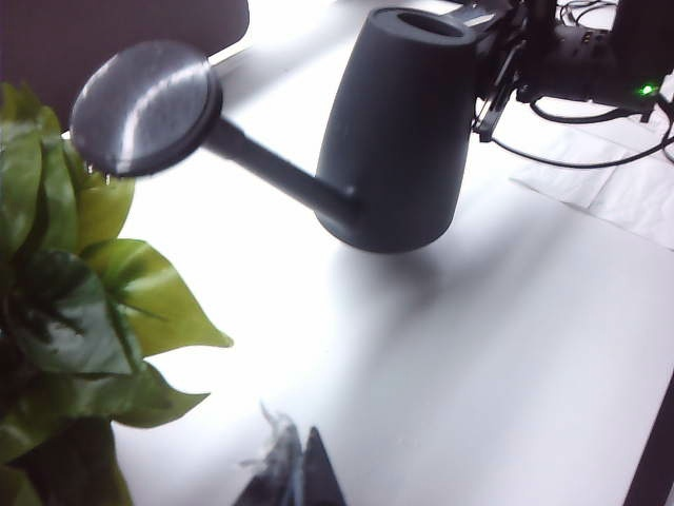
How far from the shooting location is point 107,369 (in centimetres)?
17.2

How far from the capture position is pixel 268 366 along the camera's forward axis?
1.367 ft

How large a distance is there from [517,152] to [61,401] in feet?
1.840

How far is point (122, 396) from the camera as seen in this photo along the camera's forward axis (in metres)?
0.174

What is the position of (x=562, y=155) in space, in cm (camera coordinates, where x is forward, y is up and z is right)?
(59.5, 12.2, 26.9)

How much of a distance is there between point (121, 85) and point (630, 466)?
41.7 centimetres

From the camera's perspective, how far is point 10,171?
196 mm

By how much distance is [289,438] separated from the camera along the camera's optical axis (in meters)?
0.378

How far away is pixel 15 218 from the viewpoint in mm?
188

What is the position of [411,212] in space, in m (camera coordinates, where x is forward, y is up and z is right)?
(0.388, 0.034, 0.053)

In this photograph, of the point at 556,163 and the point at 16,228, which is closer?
the point at 16,228

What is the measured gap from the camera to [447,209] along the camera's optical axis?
0.408 meters

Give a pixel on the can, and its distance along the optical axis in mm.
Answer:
[404,127], 348 mm

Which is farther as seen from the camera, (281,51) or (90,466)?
(281,51)

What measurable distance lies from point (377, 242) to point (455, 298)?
10.8cm

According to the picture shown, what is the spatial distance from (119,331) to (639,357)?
16.41 inches

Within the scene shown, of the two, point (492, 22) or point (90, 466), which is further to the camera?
point (492, 22)

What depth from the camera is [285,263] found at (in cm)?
49.2
